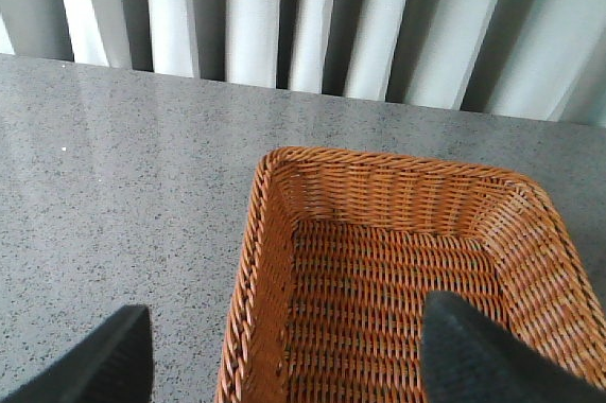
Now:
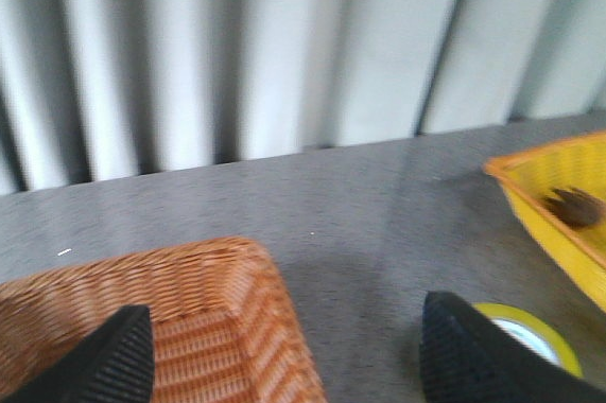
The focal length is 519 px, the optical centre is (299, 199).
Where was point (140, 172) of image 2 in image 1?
[392, 100]
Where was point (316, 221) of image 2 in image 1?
[577, 192]
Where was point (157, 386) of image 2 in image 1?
[407, 286]
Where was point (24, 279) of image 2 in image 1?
[310, 149]
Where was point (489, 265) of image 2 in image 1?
out of view
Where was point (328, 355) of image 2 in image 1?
hidden
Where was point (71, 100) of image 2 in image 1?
[361, 9]
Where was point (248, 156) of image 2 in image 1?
[505, 111]
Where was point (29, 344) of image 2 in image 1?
[294, 210]
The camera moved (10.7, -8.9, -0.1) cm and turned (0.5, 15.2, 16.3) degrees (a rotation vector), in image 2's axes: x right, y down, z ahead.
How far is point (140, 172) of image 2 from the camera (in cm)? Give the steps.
In image 1: (392, 100)
Lens distortion: small
With the camera's turn undone = (392, 100) rotated by (-0.5, -15.2, -16.3) degrees = (224, 103)
Disparity in x = 224 − 140 = 84 px
Pixels from centre = 224 − 299 = -75 px
Depth = (focal length × move right − pixels from centre × move ahead) ÷ disparity = (519 × 10.7 − (-75) × (-0.1)) ÷ 84 = (5553.3 − 7.5) ÷ 84 = 5545.8 ÷ 84 = 66.0 cm
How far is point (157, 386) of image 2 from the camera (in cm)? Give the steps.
In image 1: (407, 286)
Lens distortion: small
With the camera's turn undone = (407, 286) rotated by (-0.5, -15.2, -16.3) degrees = (290, 275)
Disparity in x = 290 − 157 = 133 px
Pixels from centre = 290 − 299 = -9 px
Depth = (focal length × move right − pixels from centre × move ahead) ÷ disparity = (519 × 10.7 − (-9) × (-0.1)) ÷ 133 = (5553.3 − 0.9) ÷ 133 = 5552.4 ÷ 133 = 41.7 cm
